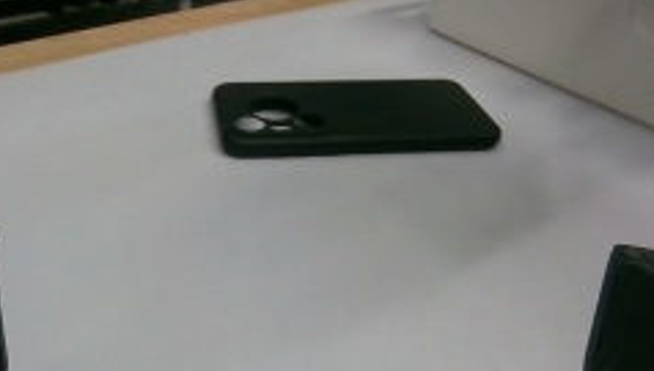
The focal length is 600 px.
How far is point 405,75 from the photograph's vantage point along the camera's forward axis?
0.441 meters

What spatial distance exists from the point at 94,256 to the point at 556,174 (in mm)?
250

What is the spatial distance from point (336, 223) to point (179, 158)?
0.313 feet

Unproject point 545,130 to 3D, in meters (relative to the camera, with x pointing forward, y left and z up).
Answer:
(0.394, -0.132, 0.032)

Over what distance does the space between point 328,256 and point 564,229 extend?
12.1cm

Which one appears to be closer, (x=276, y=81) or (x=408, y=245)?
(x=408, y=245)

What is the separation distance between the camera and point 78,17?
2090 mm

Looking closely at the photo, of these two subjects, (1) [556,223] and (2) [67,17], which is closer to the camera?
(1) [556,223]

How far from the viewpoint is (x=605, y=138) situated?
1.291 ft

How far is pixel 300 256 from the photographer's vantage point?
0.266m

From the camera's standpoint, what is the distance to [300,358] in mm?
218

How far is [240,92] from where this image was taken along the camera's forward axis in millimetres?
370

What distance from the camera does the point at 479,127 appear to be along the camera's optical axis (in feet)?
1.203

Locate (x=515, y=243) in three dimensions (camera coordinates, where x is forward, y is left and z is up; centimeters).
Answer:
(29.3, -8.7, -2.8)

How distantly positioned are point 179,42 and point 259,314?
0.283m

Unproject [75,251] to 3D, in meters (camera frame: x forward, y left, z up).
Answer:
(0.249, 0.110, -0.029)

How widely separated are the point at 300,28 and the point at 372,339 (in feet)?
1.075

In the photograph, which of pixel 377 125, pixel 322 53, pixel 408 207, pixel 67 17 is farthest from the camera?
pixel 67 17

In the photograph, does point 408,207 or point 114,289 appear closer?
point 114,289

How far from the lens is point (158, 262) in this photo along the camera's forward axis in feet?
0.819

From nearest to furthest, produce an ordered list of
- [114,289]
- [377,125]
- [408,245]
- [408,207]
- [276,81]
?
[114,289] → [408,245] → [408,207] → [377,125] → [276,81]

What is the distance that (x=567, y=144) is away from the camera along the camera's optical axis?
382 millimetres

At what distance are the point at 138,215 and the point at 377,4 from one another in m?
0.364
